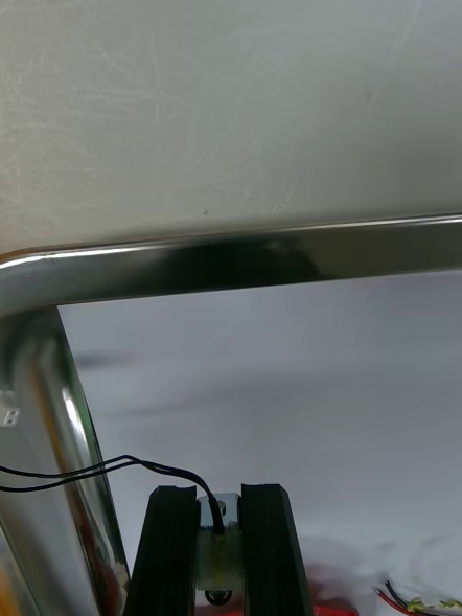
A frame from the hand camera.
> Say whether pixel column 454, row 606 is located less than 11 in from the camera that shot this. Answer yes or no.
yes
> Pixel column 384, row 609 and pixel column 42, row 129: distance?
The actual distance between pixel column 384, row 609 and pixel column 42, row 129 is close to 9 in.
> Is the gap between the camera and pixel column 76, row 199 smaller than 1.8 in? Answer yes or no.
no
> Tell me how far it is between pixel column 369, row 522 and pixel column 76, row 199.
The distance from pixel column 369, row 522 to pixel column 76, row 199 is 6 in.
